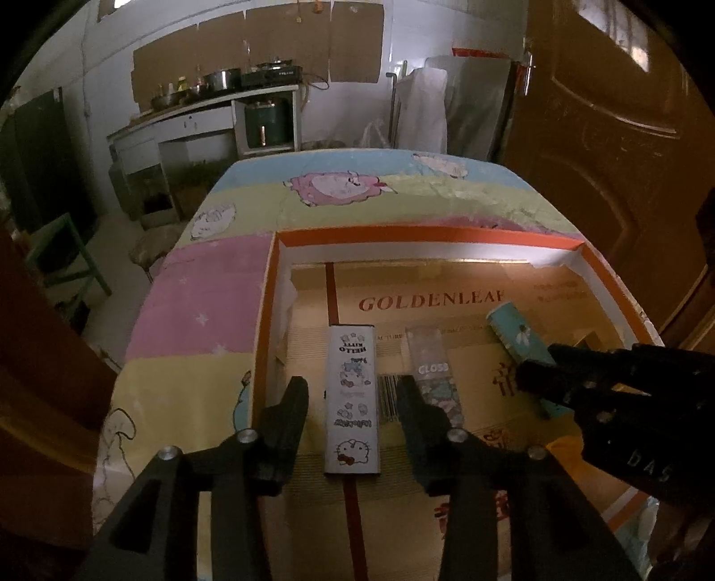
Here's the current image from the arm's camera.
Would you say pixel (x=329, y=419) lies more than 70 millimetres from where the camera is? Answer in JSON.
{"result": true}
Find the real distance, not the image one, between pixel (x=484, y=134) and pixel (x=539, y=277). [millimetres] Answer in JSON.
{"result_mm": 1197}
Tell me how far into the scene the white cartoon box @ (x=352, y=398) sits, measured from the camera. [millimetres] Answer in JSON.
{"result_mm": 123}
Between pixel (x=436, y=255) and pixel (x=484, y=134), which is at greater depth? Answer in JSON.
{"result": "pixel (x=484, y=134)"}
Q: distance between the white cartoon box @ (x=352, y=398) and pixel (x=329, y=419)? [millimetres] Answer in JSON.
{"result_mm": 15}
